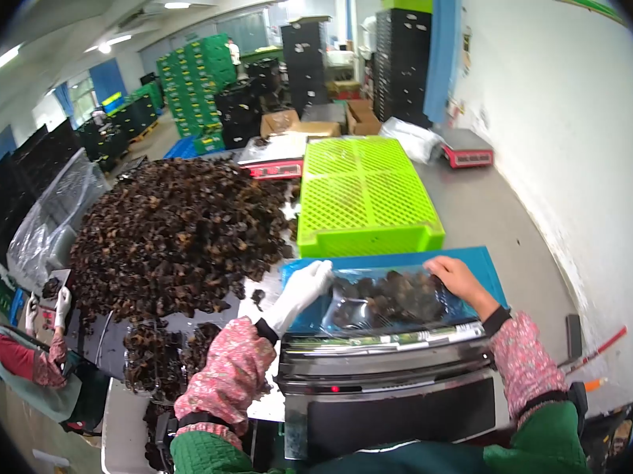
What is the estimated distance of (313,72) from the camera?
208.6cm

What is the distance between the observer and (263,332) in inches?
13.98

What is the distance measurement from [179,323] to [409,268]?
2.191ft

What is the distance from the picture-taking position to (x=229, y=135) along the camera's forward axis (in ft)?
9.132

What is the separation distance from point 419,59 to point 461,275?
1652 millimetres

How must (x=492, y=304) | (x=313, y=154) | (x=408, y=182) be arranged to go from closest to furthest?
(x=492, y=304)
(x=408, y=182)
(x=313, y=154)

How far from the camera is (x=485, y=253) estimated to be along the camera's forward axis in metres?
0.486

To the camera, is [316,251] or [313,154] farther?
[313,154]

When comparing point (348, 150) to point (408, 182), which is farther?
point (348, 150)

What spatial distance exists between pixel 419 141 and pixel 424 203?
504mm

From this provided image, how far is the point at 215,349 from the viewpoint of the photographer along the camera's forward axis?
325 millimetres

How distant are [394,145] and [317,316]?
711mm

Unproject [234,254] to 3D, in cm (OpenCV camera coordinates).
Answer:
(-25.6, 5.6, 73.4)

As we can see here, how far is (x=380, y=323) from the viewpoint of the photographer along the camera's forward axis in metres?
0.408

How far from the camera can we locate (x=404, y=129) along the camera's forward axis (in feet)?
3.343

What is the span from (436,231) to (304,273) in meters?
0.353

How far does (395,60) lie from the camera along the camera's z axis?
4.529ft

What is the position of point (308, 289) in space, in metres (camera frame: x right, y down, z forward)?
(-0.013, 0.088, 0.407)

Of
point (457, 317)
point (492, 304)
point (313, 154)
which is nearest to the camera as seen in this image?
point (492, 304)

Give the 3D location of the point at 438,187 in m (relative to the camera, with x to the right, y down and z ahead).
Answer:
(0.541, -0.221, 0.970)

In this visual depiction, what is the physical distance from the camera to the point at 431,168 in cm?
106.0

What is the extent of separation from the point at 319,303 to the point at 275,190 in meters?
0.671
